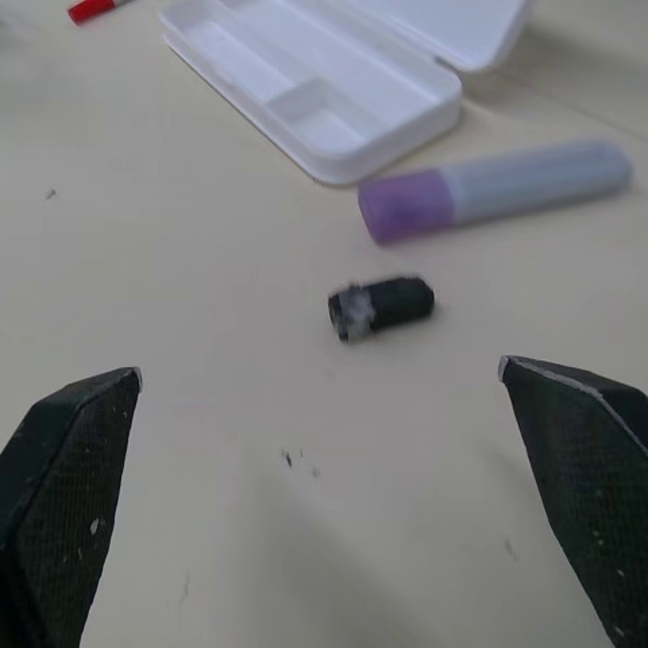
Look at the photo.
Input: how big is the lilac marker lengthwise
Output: The span of the lilac marker along its longest direction is 0.113 metres.
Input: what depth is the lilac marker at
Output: From the viewpoint of this photo, the lilac marker is 0.216 metres away.
